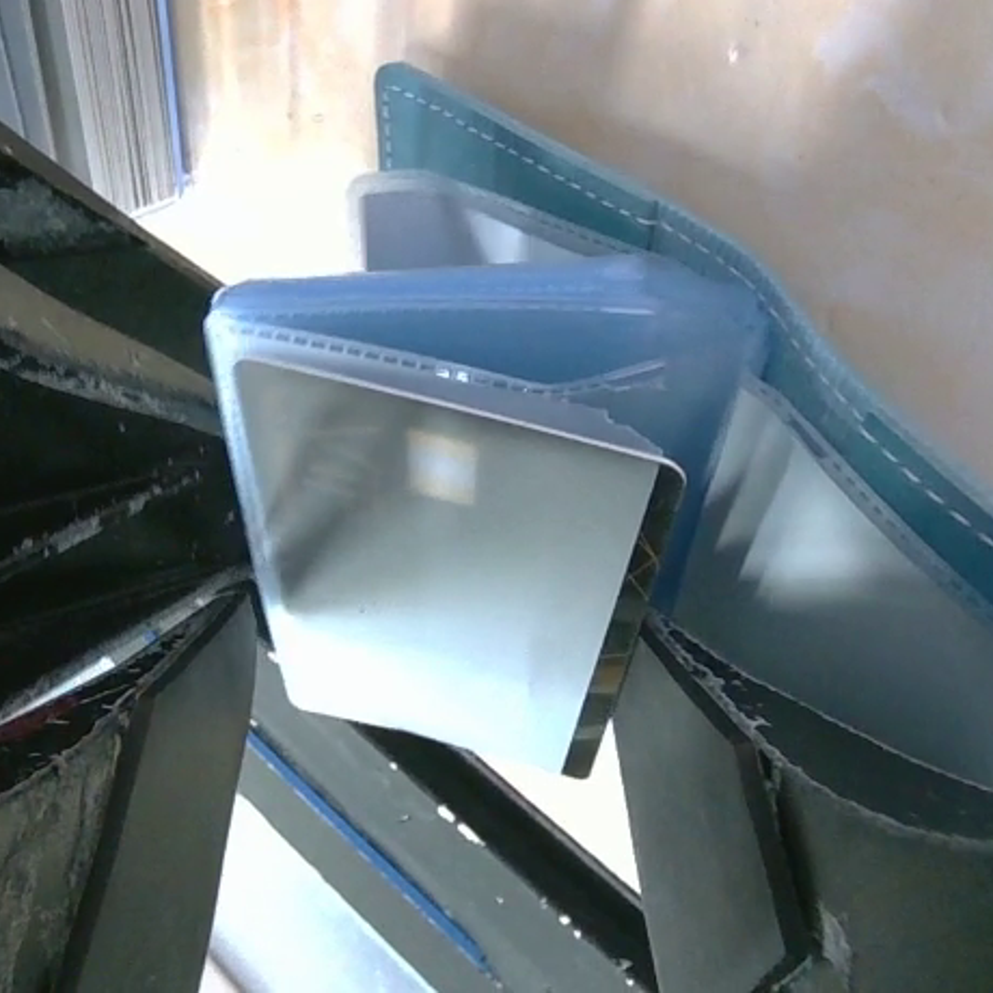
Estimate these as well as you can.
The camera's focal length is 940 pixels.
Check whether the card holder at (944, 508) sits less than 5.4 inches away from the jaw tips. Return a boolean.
True
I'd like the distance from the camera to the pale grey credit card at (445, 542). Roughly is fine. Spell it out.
Five inches
